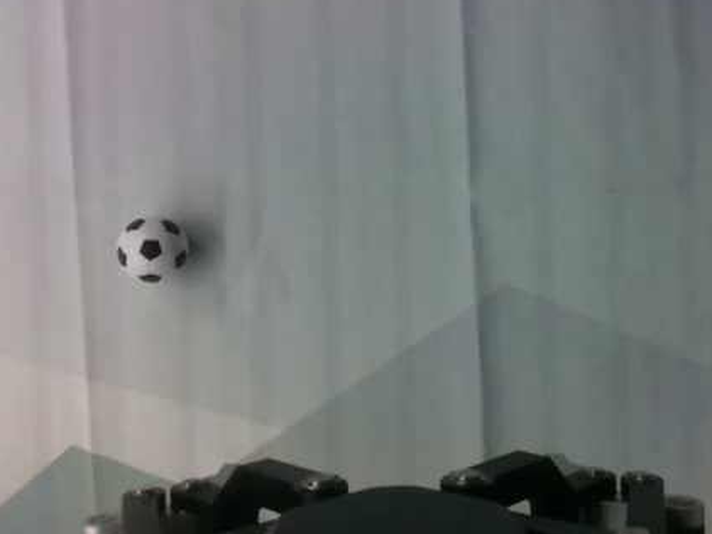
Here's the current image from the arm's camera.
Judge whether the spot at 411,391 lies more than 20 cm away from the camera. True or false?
True
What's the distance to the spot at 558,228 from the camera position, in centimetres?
42.2 cm
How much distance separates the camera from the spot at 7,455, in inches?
17.3 in
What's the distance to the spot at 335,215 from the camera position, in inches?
16.8 in
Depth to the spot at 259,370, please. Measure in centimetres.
43.1 cm
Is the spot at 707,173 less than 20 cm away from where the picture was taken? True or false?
False
